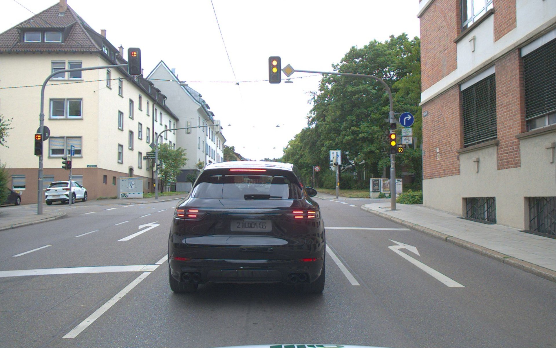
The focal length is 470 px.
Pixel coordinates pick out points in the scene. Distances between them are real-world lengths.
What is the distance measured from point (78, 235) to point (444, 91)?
1326cm

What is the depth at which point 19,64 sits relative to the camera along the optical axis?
37021 millimetres

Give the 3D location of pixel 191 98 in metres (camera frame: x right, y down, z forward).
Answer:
(-13.41, -10.11, 68.60)

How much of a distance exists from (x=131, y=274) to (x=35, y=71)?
35655 mm

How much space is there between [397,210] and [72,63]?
2978 centimetres

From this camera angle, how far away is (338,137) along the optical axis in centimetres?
4293

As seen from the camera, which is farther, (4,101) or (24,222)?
(4,101)

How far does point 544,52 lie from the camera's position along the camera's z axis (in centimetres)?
1146

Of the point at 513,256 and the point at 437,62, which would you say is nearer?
the point at 513,256

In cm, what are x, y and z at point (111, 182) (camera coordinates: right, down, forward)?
(-1455, 91, 3970)

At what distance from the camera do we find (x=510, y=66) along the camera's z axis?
12812mm

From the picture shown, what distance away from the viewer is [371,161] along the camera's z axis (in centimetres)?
4107

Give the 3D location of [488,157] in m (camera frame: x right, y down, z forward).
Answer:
(6.20, -0.38, 14.05)

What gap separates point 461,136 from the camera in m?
16.1

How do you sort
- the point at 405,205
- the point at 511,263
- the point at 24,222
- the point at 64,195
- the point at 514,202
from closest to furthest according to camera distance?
the point at 511,263 < the point at 514,202 < the point at 24,222 < the point at 405,205 < the point at 64,195

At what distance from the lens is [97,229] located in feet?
46.1

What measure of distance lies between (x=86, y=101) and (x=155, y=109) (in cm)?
1852

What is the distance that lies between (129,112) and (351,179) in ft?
97.7

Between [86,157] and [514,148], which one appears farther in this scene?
[86,157]

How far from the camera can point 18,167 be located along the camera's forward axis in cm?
3662

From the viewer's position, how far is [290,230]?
17.6ft

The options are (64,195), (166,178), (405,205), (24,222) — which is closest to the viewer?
(24,222)

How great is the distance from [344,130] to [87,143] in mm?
22385
